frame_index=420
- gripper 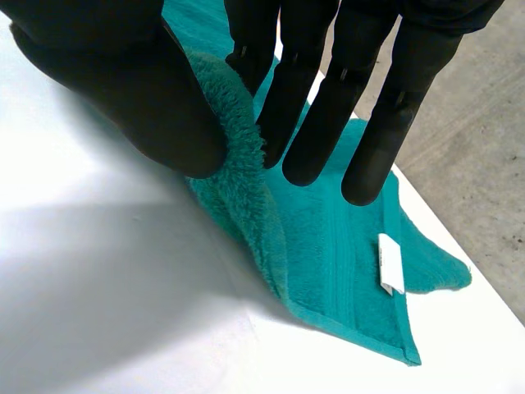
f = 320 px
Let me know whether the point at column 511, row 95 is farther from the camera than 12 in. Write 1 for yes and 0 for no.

1

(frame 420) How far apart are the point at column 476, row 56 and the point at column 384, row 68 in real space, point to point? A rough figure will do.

Straight line: 6 in.

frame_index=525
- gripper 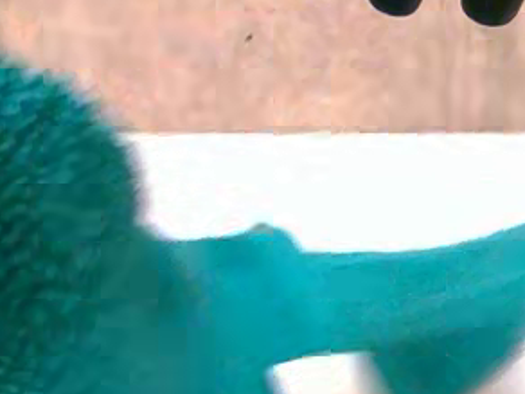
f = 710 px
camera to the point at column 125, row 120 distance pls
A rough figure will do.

Estimated at 33 in.

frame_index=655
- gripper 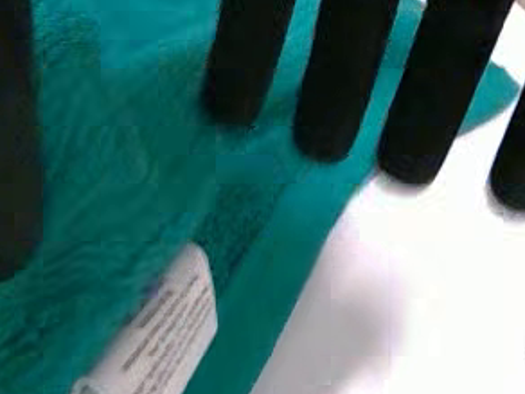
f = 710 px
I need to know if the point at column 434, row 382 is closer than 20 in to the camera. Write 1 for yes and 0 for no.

1

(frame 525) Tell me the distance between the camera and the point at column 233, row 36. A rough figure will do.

Depth: 30 in.

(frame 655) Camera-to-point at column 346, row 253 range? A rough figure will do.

The camera is 9 in from the point at column 346, row 253.

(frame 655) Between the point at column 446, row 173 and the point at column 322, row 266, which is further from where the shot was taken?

The point at column 446, row 173 is more distant.

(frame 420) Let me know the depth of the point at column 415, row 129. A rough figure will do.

It's roughly 25 in from the lens.

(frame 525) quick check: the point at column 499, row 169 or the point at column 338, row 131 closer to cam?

It's the point at column 499, row 169.

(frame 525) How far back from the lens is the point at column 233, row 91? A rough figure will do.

About 30 in.

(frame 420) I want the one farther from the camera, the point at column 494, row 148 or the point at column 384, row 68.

The more distant is the point at column 384, row 68.

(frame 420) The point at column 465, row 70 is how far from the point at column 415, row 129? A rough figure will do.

5 in or so.

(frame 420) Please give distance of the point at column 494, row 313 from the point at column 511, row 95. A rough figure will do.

14 in

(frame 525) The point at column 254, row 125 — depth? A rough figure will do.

I'd say 30 in.

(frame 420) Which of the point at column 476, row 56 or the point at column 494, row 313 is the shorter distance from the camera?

The point at column 494, row 313, I think.

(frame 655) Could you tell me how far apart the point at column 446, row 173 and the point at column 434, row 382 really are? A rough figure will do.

Roughly 5 in in a straight line.

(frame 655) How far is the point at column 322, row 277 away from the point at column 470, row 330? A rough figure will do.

That's roughly 2 in.

